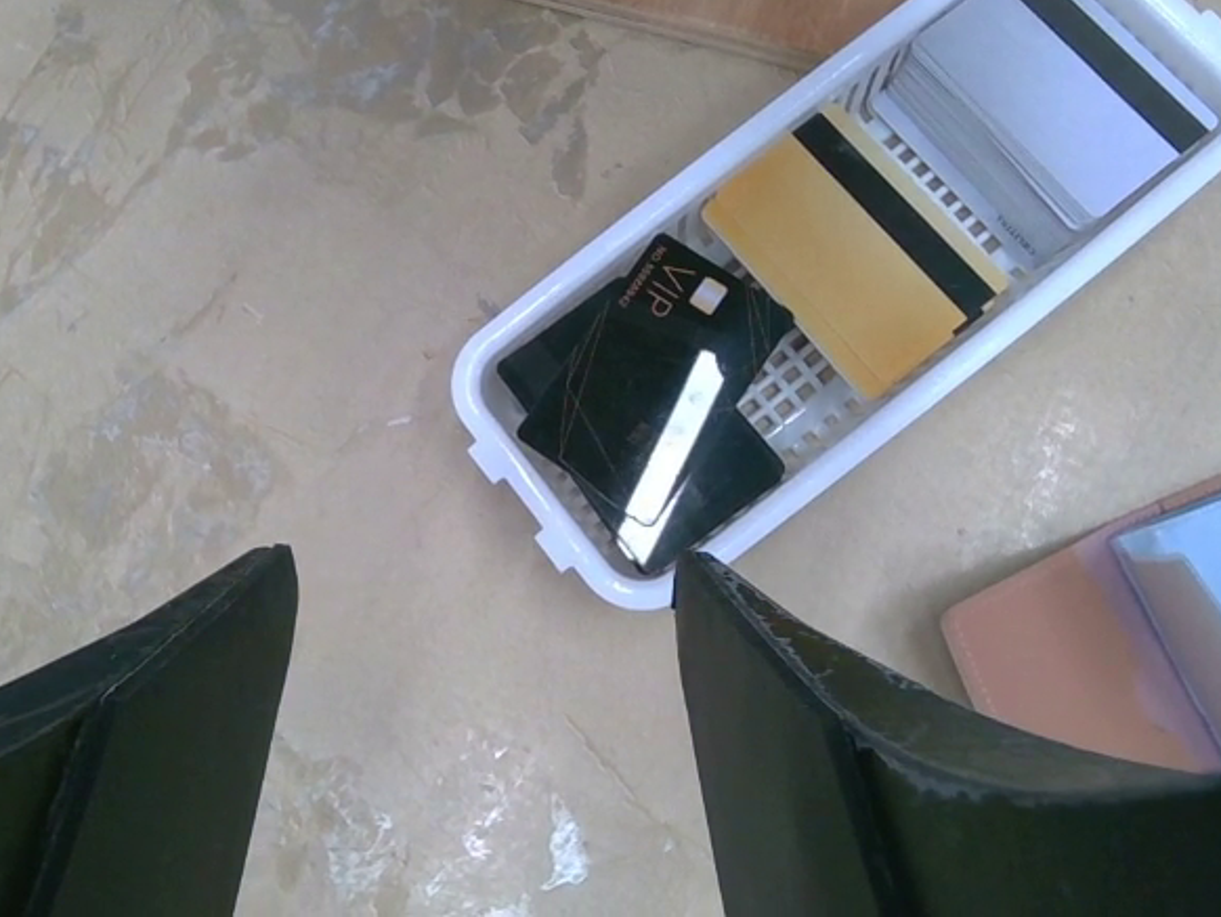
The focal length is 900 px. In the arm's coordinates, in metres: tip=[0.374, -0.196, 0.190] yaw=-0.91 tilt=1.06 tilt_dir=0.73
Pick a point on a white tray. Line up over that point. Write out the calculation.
White tray: at (789, 412)
Going straight down, the gripper lands at: (564, 595)
Error right in the image ≈ 0.081 m
Error up in the image ≈ 0.064 m
Image right, in the arm's axes = (cos(yaw), sin(yaw)) = (cos(-0.91), sin(-0.91)) = (0.614, -0.790)
Image up, in the arm's axes = (-sin(yaw), cos(yaw)) = (0.790, 0.614)
Move = error right · image right + error up · image up = 0.081 · (0.614, -0.790) + 0.064 · (0.790, 0.614) = (0.100, -0.025) m
New position = tip + move = (0.374, -0.196) + (0.100, -0.025) = (0.474, -0.221) m
Length of the move = √(0.100² + (-0.025)²) = 0.103 m
Already lined up (within 0.02 m)? 0.103 ≥ 0.02, so no
